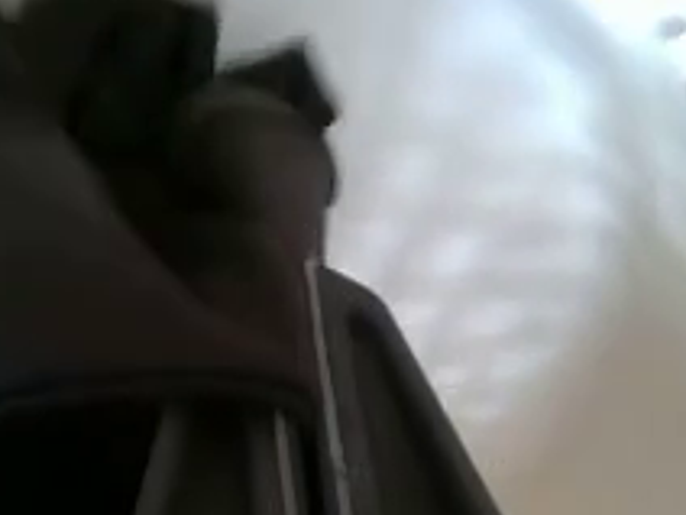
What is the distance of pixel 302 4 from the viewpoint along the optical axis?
51.3 centimetres

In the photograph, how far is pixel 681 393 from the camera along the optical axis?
0.47 metres

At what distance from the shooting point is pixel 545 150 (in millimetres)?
543

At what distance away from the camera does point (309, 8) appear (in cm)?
51.4

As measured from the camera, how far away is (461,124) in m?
0.54

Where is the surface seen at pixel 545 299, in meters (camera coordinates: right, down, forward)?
(0.098, 0.022, 0.544)

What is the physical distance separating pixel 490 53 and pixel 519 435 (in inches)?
7.30

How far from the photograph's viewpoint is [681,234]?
51.9 cm

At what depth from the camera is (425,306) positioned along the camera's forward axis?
53.5 cm

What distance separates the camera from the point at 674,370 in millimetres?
485

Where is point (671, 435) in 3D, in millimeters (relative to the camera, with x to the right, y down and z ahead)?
(137, 76, 463)

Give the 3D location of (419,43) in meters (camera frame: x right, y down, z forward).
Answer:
(0.034, -0.102, 0.528)

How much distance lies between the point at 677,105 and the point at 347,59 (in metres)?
0.15

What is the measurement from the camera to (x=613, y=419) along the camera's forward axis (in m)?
0.49
